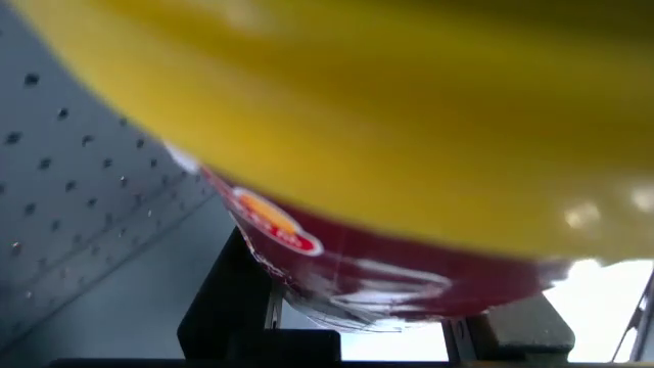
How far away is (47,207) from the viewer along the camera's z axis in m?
0.198

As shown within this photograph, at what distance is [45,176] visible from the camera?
0.611 feet

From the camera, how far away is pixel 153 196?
267 millimetres

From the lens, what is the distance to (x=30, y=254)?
0.210m

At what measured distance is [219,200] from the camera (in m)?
0.330

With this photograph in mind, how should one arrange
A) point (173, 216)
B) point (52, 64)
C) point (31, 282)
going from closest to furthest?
point (52, 64) → point (31, 282) → point (173, 216)

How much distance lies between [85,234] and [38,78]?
120mm

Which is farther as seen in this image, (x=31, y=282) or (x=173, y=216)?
(x=173, y=216)

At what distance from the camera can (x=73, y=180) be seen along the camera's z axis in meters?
0.201

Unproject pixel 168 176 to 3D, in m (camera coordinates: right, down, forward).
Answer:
(-0.125, -0.009, 0.266)

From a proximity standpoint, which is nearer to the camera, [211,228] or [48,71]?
[48,71]

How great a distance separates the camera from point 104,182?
0.721ft

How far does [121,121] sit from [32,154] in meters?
0.046

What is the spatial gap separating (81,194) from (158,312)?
4.58 inches

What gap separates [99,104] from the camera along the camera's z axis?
18.4 centimetres

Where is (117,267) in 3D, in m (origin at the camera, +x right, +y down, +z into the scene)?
(-0.176, 0.066, 0.283)

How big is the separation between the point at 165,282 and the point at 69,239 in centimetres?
8.3

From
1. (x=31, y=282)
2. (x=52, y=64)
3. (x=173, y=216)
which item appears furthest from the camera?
(x=173, y=216)

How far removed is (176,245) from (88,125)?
14.5 cm

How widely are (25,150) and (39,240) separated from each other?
70 mm

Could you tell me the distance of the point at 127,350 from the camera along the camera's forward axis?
25.9 cm

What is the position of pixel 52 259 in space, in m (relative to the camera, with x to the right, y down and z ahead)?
(-0.184, 0.047, 0.227)
